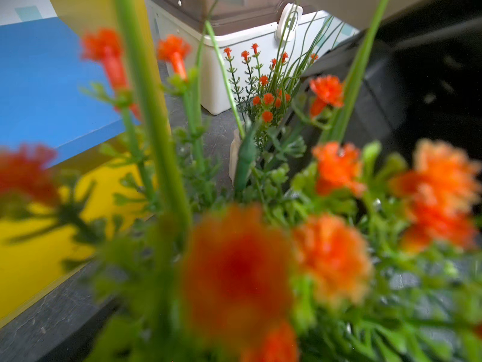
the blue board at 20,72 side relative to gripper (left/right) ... Left
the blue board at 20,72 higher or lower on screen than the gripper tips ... Higher
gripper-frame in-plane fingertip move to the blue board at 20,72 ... 7.5in left, 3.3in up
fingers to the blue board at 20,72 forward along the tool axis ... 5.1in
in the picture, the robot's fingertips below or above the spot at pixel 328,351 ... Above
